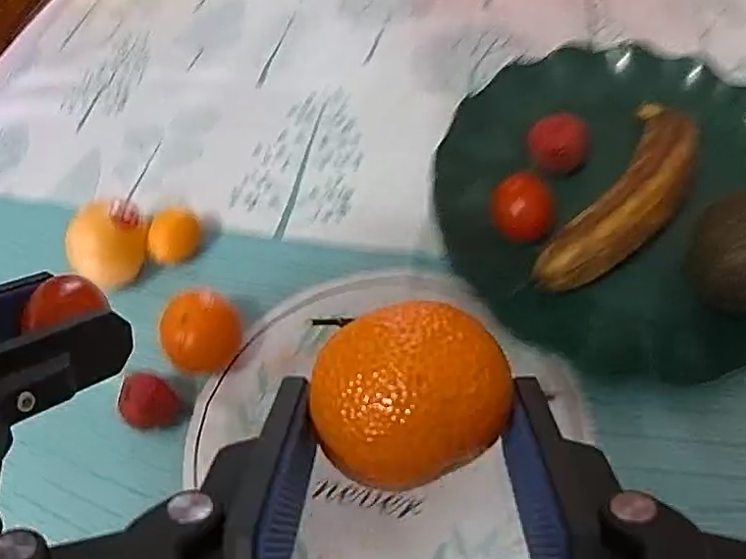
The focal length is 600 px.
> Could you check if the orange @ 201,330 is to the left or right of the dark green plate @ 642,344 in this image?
left
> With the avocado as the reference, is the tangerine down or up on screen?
down
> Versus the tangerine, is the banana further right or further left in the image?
right
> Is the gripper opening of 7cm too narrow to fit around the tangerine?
no
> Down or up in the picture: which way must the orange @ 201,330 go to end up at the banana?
up
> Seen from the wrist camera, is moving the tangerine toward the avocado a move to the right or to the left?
right
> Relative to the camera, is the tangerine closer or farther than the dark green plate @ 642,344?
closer
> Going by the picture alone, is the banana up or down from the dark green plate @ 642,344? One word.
up
